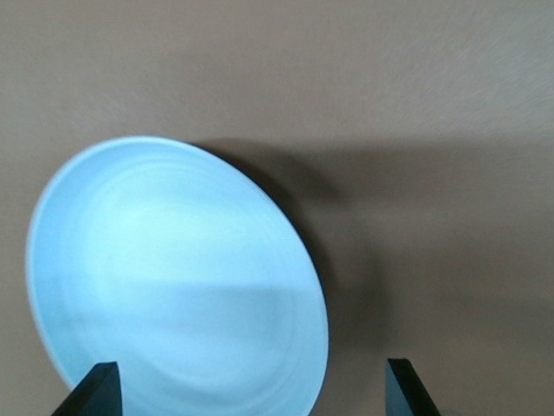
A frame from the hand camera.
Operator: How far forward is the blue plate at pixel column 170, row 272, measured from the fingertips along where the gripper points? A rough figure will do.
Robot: It's 11 cm.
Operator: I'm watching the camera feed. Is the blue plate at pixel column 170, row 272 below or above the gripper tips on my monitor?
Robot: The blue plate at pixel column 170, row 272 appears above the gripper tips in the photo.
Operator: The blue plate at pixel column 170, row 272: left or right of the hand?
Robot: That's left.
